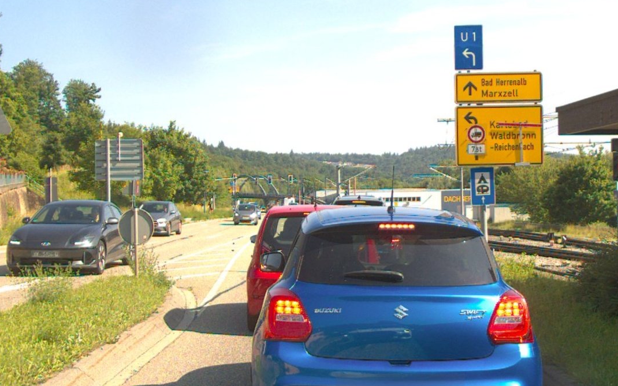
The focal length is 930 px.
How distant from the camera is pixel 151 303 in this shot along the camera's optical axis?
1209 centimetres

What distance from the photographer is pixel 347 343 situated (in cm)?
522

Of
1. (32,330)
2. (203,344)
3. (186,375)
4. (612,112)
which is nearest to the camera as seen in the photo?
(186,375)

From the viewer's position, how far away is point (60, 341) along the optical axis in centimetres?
877

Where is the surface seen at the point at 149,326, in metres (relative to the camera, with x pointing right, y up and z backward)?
(-1.80, -1.43, -10.52)

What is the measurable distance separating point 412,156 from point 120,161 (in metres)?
43.3

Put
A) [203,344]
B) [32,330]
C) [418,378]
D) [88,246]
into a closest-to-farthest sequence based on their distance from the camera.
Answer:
[418,378], [32,330], [203,344], [88,246]

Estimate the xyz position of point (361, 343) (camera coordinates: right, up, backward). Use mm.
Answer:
(292, -807, -5220)

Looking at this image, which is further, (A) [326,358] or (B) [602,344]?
(B) [602,344]

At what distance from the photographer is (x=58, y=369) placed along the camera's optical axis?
7598mm

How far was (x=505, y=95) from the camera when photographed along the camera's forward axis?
19215mm

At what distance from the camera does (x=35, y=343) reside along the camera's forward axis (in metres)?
8.62

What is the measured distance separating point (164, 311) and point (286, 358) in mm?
6734

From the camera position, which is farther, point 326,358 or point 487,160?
point 487,160

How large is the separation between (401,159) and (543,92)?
322 centimetres

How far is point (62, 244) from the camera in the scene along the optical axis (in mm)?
19074

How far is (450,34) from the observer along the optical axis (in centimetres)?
1911

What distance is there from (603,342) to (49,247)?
511 inches

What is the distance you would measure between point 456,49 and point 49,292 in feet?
34.7

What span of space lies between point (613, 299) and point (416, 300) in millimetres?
6656

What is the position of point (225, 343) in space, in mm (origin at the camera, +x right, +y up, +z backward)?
(-921, -1587, -10317)

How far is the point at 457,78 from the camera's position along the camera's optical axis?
63.2 feet

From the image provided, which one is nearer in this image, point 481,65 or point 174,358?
point 174,358
